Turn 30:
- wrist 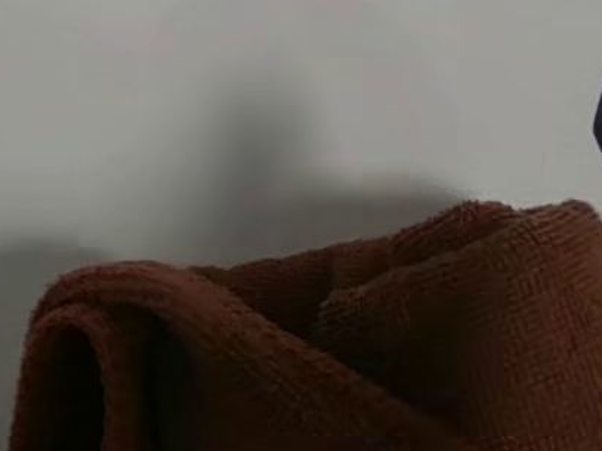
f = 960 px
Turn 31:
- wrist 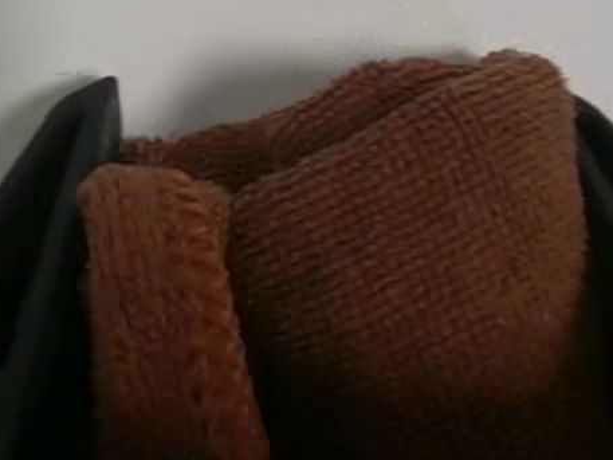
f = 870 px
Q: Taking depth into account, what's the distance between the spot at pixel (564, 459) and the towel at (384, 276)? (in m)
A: 0.024 meters
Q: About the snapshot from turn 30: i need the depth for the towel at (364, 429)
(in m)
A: 0.145 meters
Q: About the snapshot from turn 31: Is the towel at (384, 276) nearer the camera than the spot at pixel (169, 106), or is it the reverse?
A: The towel at (384, 276)
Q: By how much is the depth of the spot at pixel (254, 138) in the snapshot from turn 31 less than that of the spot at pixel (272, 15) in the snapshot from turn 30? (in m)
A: 0.112 meters
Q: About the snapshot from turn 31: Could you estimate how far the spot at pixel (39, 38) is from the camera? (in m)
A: 0.127 meters
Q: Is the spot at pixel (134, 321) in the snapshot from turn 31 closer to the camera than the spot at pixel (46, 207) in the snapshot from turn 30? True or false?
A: True
